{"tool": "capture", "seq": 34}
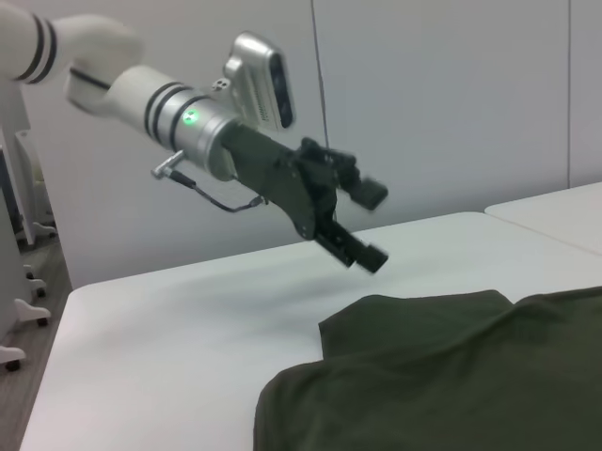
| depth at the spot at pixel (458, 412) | 390 millimeters. |
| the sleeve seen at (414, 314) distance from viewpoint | 554 millimeters. |
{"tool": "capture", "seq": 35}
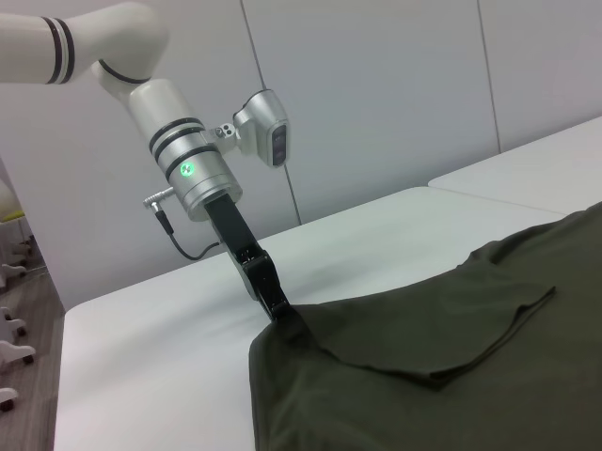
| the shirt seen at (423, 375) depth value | 424 millimeters. |
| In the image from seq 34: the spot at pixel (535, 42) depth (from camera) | 890 millimeters. |
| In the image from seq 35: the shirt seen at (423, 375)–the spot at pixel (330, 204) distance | 594 millimeters. |
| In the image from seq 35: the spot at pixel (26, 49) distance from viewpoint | 480 millimeters. |
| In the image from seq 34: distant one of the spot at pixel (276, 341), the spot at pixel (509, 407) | The spot at pixel (276, 341). |
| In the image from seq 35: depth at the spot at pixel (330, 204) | 997 millimeters. |
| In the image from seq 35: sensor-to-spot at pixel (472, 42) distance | 1008 millimeters. |
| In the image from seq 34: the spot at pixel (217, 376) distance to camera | 492 millimeters. |
